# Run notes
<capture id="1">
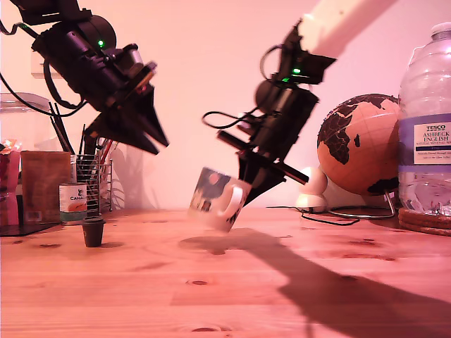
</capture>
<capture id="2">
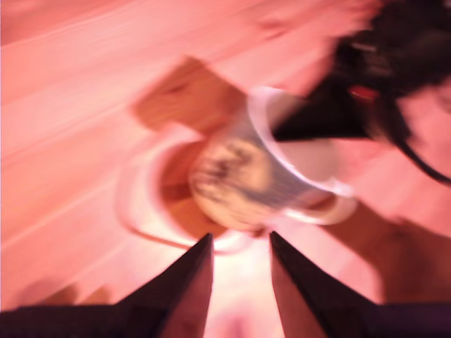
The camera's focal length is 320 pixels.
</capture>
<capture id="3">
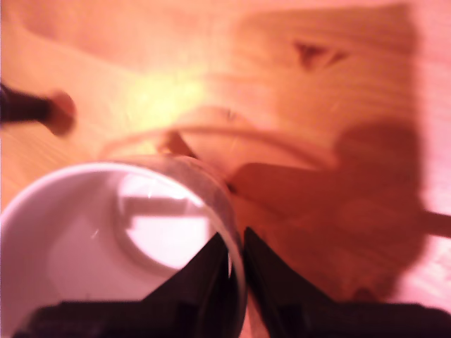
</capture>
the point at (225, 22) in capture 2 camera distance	13.8 inches.
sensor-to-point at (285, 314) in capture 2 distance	4.2 inches.
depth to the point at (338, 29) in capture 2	16.4 inches.
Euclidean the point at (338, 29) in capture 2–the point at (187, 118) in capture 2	9.9 inches.
